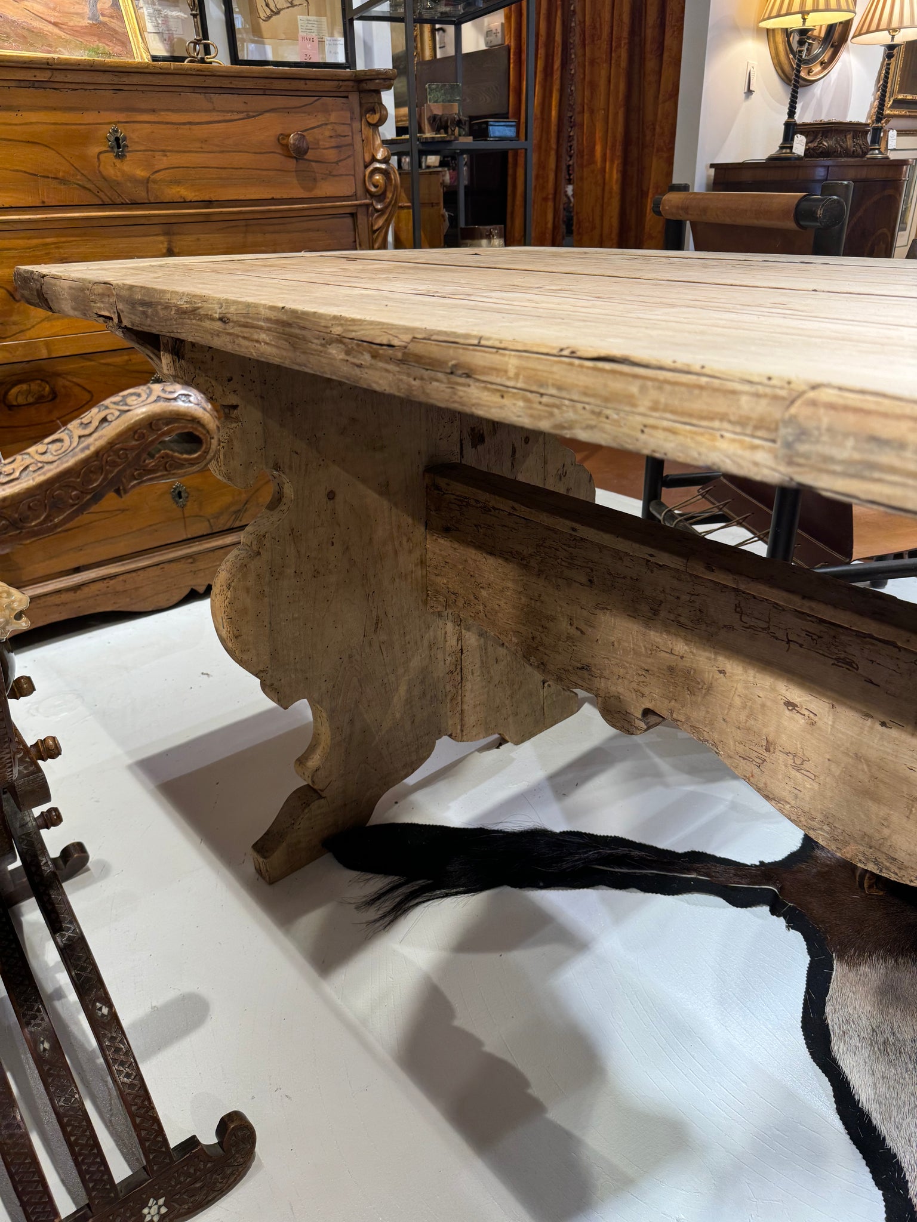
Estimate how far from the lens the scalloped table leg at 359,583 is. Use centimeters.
approx. 155.6 cm

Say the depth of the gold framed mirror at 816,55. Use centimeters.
approx. 436.9 cm

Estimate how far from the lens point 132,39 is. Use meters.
approx. 2.273 m

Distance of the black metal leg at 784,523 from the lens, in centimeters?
approx. 166.7 cm

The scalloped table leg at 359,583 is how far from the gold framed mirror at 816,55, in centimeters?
approx. 387.1 cm

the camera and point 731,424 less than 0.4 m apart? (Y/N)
N

